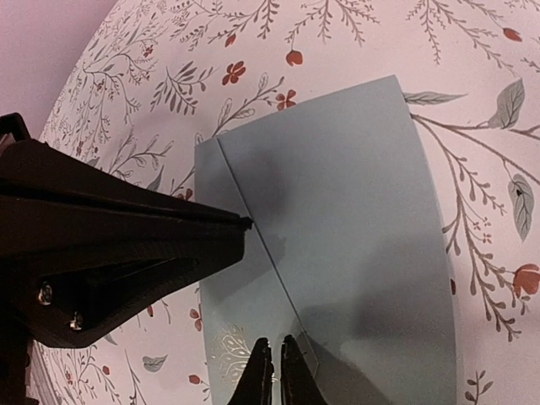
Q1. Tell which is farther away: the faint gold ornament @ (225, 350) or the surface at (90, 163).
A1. The surface at (90, 163).

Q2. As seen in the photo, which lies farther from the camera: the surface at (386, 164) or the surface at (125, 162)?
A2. The surface at (125, 162).

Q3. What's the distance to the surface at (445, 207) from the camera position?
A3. 9.0 centimeters.

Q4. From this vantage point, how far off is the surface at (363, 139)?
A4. 11.1 centimeters.

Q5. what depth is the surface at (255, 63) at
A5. 15.0 centimeters.

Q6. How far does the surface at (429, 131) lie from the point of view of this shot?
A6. 9.8 centimeters.

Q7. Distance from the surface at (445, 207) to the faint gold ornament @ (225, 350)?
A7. 11.2 centimeters.

